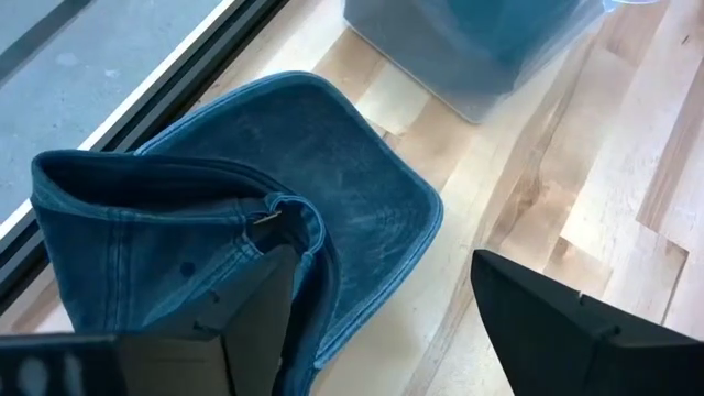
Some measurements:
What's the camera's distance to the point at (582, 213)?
25.6 centimeters
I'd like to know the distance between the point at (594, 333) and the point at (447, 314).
17.9 centimeters
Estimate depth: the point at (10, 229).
21.1 centimeters
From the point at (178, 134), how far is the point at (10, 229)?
12.6 centimeters
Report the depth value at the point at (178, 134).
18.8 centimeters
